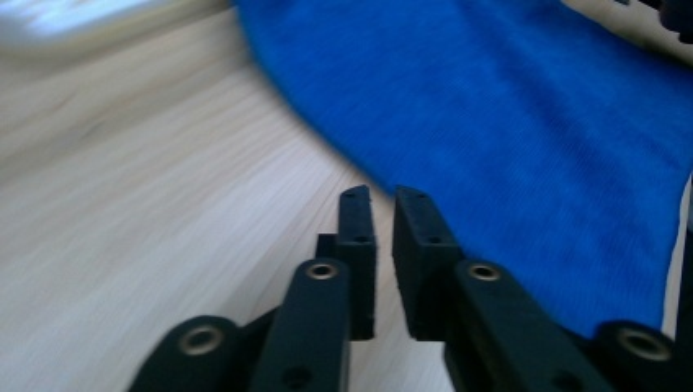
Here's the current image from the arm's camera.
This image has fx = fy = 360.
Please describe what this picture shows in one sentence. A black two-fingered gripper is positioned above a light wood-grained surface on which a blue cloth is spread, with part of a blurry white object visible at the upper left.
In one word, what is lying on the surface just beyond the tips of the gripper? Cloth
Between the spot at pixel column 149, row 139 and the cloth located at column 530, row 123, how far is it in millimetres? ~204 mm.
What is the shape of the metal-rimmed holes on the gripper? Round, like small rings
